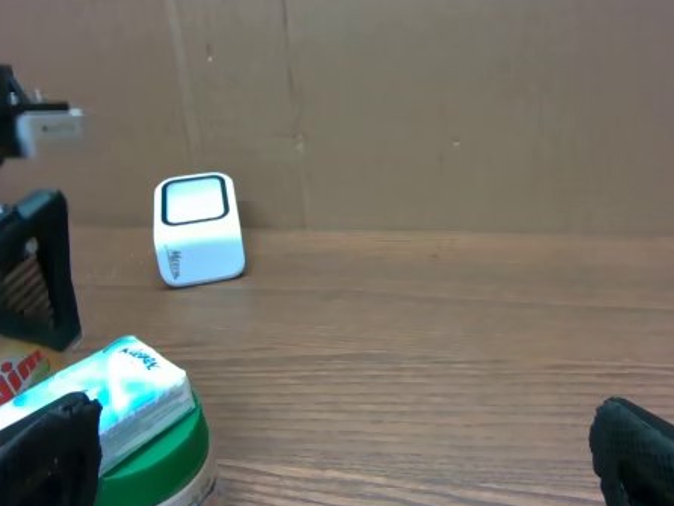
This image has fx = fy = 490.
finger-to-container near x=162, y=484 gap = 17.3 centimeters
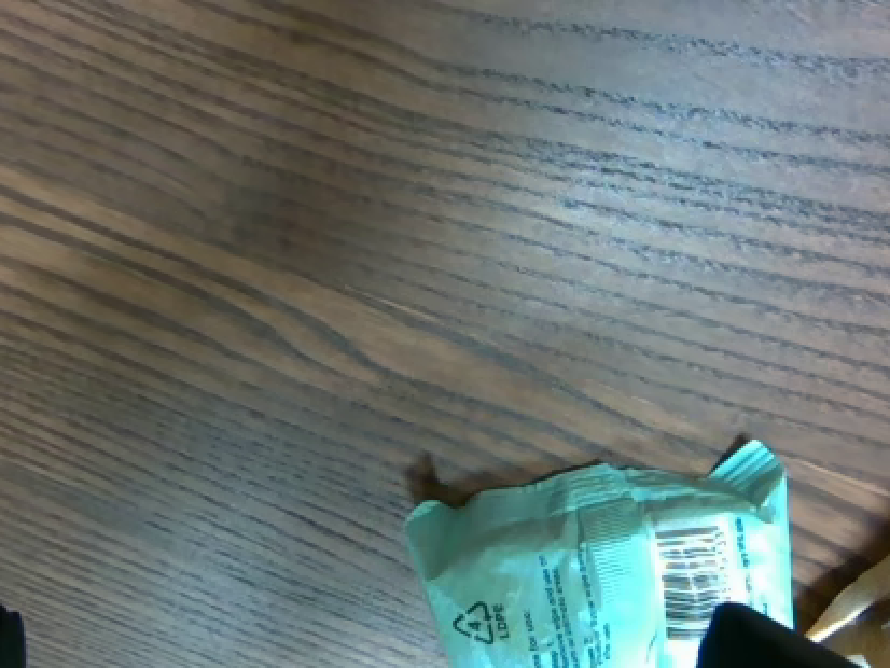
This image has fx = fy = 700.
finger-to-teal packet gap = 7.2 centimeters
